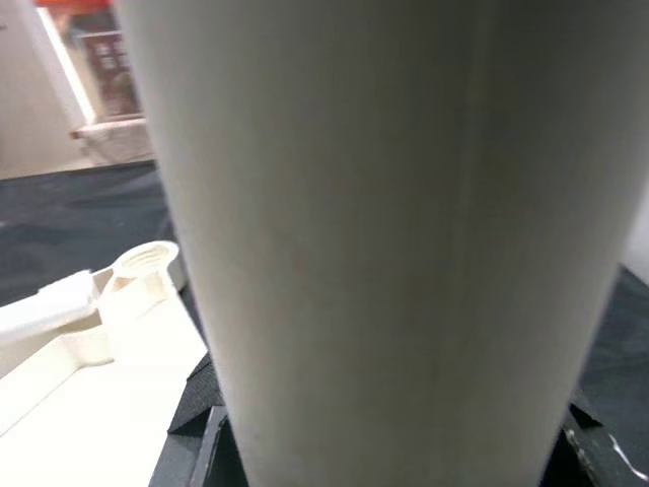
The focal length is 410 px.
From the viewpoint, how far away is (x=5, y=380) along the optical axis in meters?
0.263

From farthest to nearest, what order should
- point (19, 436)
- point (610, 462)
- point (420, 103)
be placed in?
point (19, 436) > point (610, 462) > point (420, 103)

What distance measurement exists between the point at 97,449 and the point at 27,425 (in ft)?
0.187

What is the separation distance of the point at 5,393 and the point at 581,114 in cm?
33.6

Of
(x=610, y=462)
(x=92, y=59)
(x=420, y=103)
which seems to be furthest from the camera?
(x=92, y=59)

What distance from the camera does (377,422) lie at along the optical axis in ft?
0.182

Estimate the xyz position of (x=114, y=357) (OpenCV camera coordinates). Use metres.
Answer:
(-0.149, 0.082, 0.288)

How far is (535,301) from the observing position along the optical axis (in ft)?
0.159

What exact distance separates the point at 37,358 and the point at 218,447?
276 millimetres

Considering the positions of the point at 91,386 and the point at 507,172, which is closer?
the point at 507,172

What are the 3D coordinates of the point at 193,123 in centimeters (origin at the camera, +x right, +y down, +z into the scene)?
(-1.5, -1.4, 4.8)

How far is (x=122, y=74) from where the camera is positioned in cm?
92.7

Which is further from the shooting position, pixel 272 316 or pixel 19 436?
pixel 19 436

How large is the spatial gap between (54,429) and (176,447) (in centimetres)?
24.8

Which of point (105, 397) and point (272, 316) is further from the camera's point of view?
point (105, 397)

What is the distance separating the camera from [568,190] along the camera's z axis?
0.149ft

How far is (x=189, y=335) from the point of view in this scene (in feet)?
0.958

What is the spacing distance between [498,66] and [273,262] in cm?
3.2

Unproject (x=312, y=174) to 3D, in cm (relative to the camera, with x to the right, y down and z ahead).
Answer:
(-0.1, -0.8, 4.6)

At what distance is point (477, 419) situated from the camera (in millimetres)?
56

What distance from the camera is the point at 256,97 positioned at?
0.146 feet

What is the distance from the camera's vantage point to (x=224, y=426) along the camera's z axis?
66mm

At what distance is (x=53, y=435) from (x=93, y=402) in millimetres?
26
